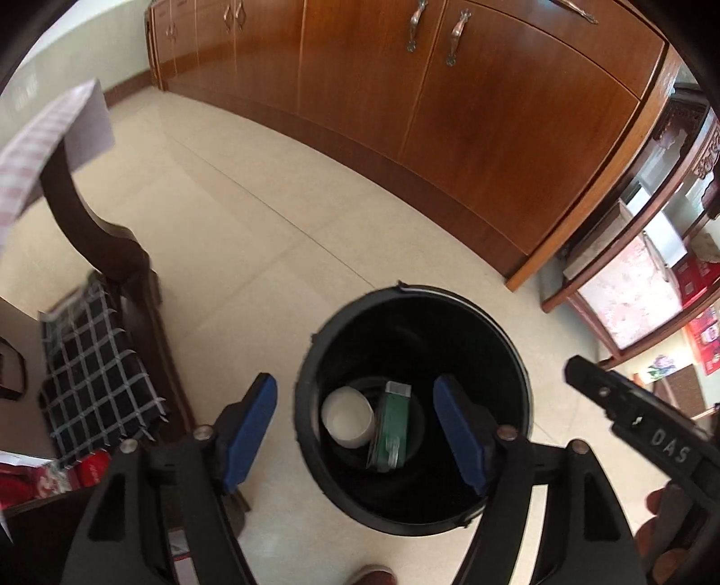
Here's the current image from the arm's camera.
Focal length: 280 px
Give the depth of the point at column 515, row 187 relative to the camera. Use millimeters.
449 millimeters.
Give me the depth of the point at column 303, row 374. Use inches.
9.0 inches.
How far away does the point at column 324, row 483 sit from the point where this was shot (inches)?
7.3 inches.
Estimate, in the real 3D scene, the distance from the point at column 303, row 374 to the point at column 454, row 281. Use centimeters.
47.9 centimeters.
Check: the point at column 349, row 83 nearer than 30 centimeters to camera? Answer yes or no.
No.
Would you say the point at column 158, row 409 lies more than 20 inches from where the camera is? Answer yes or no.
No.
